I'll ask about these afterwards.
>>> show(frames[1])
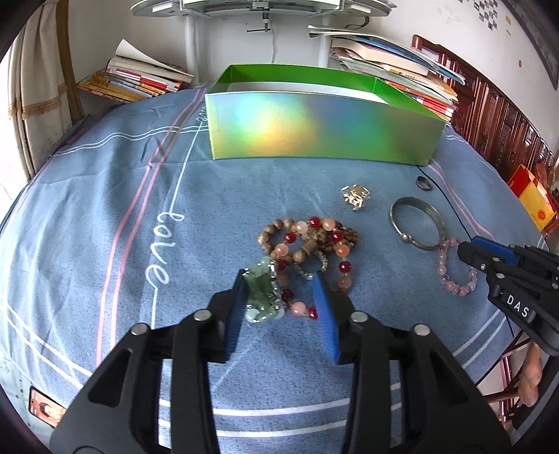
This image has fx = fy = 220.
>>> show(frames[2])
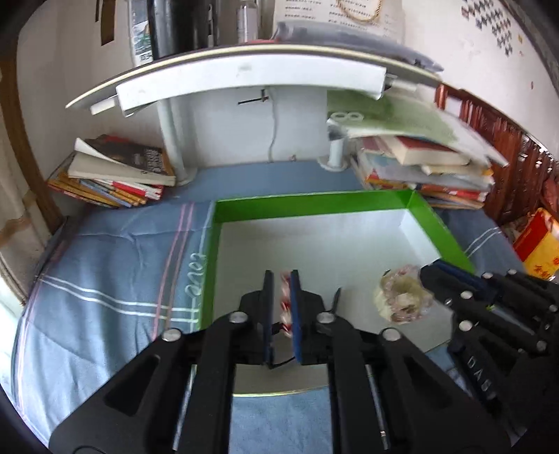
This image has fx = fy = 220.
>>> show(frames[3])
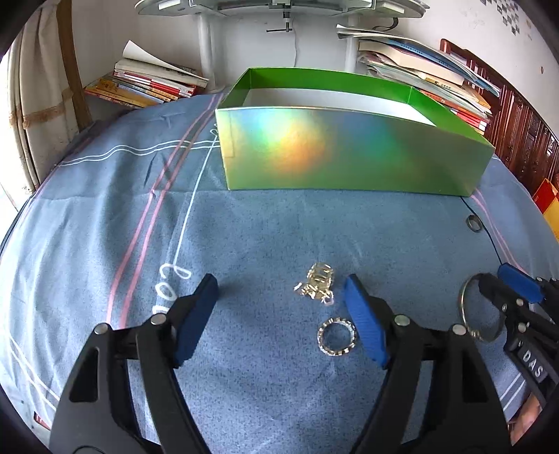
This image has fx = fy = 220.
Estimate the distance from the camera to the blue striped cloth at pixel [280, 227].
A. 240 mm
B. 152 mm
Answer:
B. 152 mm
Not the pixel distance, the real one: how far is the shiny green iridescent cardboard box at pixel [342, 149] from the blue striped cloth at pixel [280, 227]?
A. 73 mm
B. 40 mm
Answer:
A. 73 mm
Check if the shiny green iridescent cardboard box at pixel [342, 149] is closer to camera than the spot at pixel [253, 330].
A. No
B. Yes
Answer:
A. No
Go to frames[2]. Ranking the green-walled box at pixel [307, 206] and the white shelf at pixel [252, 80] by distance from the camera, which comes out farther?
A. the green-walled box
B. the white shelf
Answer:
A. the green-walled box
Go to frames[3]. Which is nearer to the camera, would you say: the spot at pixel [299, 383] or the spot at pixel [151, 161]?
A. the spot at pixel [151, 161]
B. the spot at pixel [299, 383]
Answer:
B. the spot at pixel [299, 383]
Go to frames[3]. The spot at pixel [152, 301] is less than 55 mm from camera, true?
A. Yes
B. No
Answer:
B. No
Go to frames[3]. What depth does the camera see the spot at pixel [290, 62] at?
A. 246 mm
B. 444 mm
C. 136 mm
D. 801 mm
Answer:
B. 444 mm
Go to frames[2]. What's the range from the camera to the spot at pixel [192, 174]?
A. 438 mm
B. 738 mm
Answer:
A. 438 mm
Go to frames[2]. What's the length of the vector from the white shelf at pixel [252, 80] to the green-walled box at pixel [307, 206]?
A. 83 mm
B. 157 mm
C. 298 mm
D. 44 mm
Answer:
B. 157 mm
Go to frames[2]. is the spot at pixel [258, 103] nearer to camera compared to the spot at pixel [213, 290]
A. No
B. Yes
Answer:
A. No
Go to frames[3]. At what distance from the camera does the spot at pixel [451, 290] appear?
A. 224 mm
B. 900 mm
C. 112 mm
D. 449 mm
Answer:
C. 112 mm
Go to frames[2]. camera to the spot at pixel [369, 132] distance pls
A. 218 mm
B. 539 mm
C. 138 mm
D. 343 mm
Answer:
A. 218 mm
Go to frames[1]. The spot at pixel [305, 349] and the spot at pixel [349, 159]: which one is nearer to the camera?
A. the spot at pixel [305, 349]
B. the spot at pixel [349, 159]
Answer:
A. the spot at pixel [305, 349]
